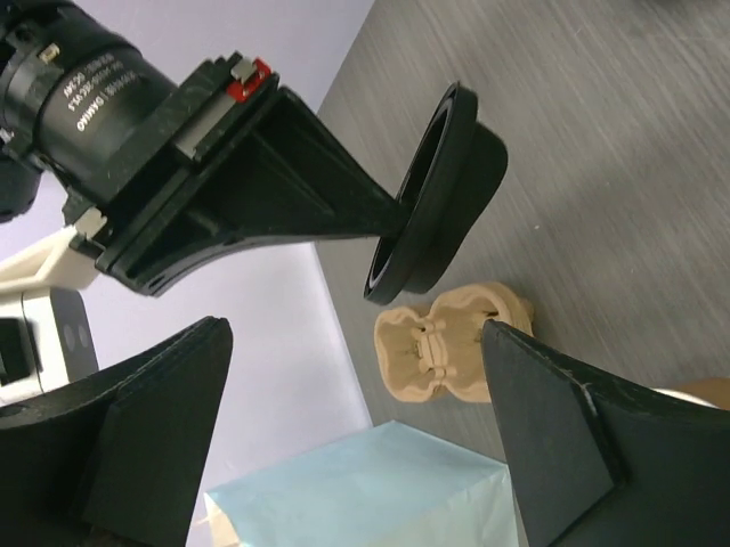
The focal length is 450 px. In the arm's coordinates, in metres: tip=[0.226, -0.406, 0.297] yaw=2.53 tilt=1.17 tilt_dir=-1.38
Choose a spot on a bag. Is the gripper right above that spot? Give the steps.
Bag: at (391, 484)
Going straight down, the gripper lands at: (722, 264)
Gap right in the picture ≈ -0.209 m
Gap up in the picture ≈ -0.245 m
Picture right, in the arm's axes = (cos(yaw), sin(yaw)) = (cos(2.53), sin(2.53)) = (-0.819, 0.574)
Picture up, in the arm's axes = (-sin(yaw), cos(yaw)) = (-0.574, -0.819)
Move = gap right × picture right + gap up × picture up = -0.209 × (-0.819, 0.574) + (-0.245) × (-0.574, -0.819) = (0.312, 0.081) m
Target = tip + move = (0.226, -0.406) + (0.312, 0.081) = (0.538, -0.325) m
Length of the move = √(0.312² + 0.081²) = 0.322 m
Lined up (within 0.02 m)? 0.322 ≥ 0.02, so no
